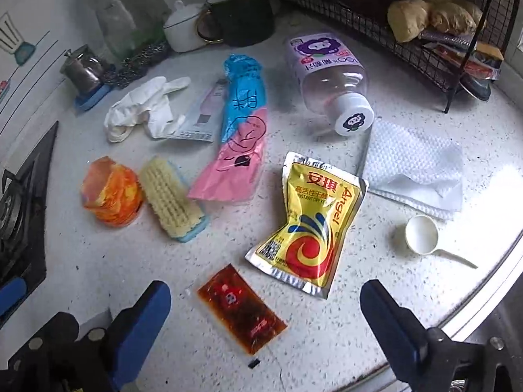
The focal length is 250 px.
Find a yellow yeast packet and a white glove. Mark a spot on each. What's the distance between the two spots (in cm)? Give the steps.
Yellow yeast packet: pixel (309, 227), depth ~ 17.8 cm
White glove: pixel (142, 108), depth ~ 24.8 cm
Offset in the image plane ~ 22.5 cm
Depth offset = 24.8 - 17.8 = 7.0 cm
Straight-line distance = sqrt(offset in the image plane**2 + depth offset**2) = sqrt(22.5**2 + 7.0**2) = 23.6 cm
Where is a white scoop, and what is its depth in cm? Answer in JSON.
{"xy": [425, 240], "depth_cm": 15.6}
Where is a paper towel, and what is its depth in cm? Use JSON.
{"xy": [412, 167], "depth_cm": 17.6}
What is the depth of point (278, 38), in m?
0.298
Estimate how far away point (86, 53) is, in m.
0.297
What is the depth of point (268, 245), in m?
0.181
